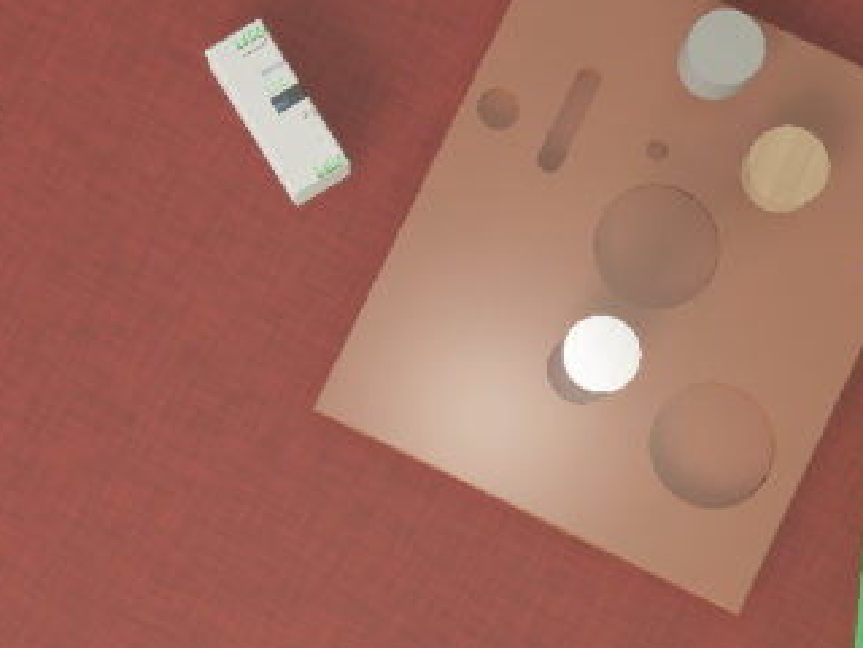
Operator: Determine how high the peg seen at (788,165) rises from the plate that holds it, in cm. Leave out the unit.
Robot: 1.4
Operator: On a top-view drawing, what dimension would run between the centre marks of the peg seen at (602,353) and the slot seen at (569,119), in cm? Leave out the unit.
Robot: 9.5
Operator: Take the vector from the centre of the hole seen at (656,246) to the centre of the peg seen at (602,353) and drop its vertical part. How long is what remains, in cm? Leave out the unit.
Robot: 5.5
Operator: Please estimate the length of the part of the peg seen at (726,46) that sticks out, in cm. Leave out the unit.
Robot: 2.4
